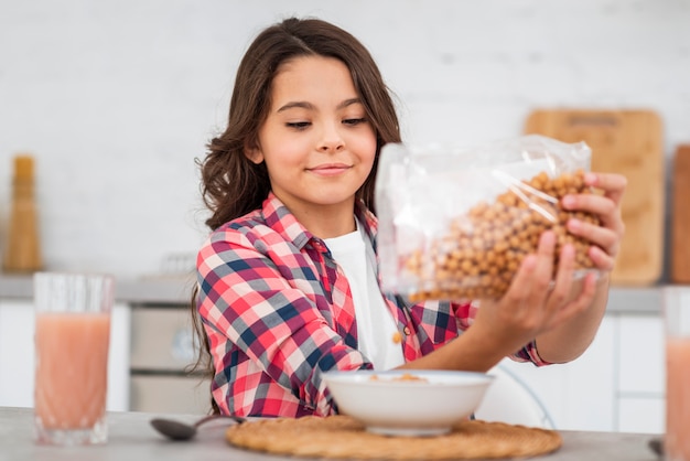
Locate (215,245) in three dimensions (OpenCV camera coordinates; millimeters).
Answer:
(-172, 20, 1379)

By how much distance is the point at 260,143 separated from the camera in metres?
1.57

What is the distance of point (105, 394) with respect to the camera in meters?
0.95

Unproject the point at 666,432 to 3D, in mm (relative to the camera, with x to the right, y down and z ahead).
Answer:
(250, 157, 808)

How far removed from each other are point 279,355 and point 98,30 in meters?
2.25

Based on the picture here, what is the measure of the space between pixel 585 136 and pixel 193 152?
1.17 metres

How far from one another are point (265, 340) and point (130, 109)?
6.95ft

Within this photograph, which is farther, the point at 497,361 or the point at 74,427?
the point at 497,361

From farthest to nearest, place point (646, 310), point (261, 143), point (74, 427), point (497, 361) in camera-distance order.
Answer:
point (646, 310), point (261, 143), point (497, 361), point (74, 427)

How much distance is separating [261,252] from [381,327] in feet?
0.67

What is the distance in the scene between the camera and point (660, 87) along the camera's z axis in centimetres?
302

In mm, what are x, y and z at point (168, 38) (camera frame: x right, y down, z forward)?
(-548, -596, 3217)

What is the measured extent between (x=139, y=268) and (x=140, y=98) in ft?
1.73

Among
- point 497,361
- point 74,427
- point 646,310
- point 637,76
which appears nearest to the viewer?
point 74,427

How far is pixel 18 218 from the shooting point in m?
3.11

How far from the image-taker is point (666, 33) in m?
3.03

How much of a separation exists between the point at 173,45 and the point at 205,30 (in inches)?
4.4

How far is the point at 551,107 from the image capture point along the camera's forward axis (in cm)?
306

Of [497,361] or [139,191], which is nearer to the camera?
[497,361]

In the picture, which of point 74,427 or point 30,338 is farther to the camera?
point 30,338

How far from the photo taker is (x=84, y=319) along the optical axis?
0.93 metres

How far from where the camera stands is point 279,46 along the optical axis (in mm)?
1559

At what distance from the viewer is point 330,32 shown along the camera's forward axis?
158 centimetres
